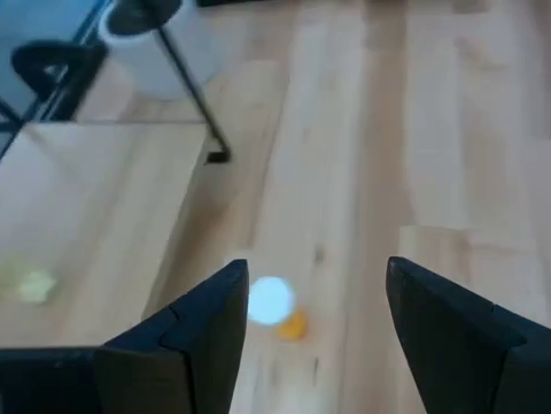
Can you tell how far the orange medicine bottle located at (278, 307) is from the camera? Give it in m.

0.201

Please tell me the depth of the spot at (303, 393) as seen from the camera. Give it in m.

0.232

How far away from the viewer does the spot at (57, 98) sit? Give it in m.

0.421

